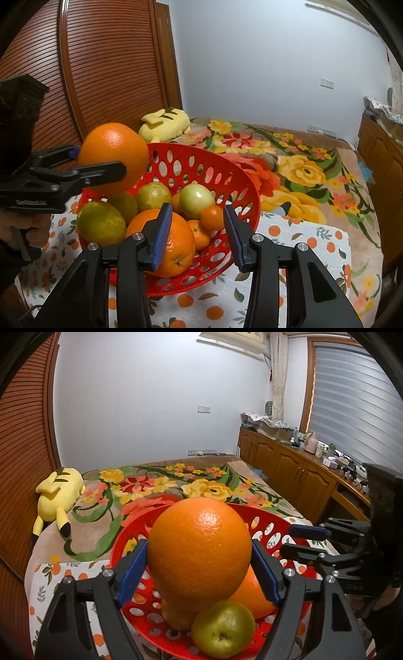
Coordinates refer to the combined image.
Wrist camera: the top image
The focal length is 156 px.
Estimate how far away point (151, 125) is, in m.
0.911
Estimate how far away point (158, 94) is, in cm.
108.7
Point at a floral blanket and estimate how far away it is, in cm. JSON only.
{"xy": [302, 172], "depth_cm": 71.2}
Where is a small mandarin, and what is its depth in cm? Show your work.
Position in the image: (213, 217)
Opposite edges: (210, 205), (212, 231)
Size in pixels = sqrt((212 - 210)**2 + (231 - 205)**2) = 26 px
Actual size ~ 3.4 cm
Depth = focal length * actual size / size in pixels = 156 * 3.4 / 26 = 20.4 cm
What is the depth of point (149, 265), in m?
0.066
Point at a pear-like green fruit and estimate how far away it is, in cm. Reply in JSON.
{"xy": [101, 223], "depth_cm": 13.3}
